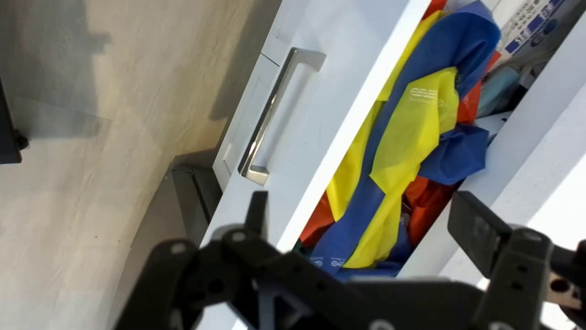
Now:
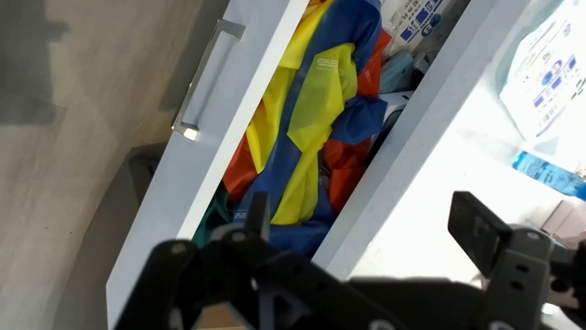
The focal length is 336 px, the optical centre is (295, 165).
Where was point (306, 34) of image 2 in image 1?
[401, 59]
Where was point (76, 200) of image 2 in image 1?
[122, 209]
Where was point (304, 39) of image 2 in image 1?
[397, 66]
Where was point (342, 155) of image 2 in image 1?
[426, 190]
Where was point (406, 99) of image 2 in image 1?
[504, 121]
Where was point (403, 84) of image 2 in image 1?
[502, 104]
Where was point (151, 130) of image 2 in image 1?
[194, 138]
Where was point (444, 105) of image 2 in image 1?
[565, 133]
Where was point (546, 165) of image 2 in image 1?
out of view
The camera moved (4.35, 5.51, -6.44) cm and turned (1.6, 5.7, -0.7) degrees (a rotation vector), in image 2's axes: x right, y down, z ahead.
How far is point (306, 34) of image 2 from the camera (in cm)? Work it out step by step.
Same point in image 1: (401, 59)
Lens distortion: small
Without the rotation = (401, 59) rotated by (-1.6, -5.7, 0.7) degrees = (366, 73)
Parallax in x = 366 − 306 = 60 px
Pixels from centre = 366 − 295 = 71 px
Depth = (focal length × move right − pixels from centre × move ahead) / parallax = (336 × 4.35 − 71 × (-6.44)) / 60 = (1461.6 − (-457.24)) / 60 = 1918.84 / 60 = 32.0 cm
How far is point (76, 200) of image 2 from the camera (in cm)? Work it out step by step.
Same point in image 1: (122, 209)
Lens distortion: small
Without the rotation = (122, 209) rotated by (-1.6, -5.7, 0.7) degrees = (76, 219)
Parallax in y = 219 − 200 = 19 px
Pixels from centre = 219 − 165 = 54 px
Depth = (focal length × move down − pixels from centre × move ahead) / parallax = (336 × 5.51 − 54 × (-6.44)) / 19 = (1851.36 − (-347.76)) / 19 = 2199.12 / 19 = 115.7 cm
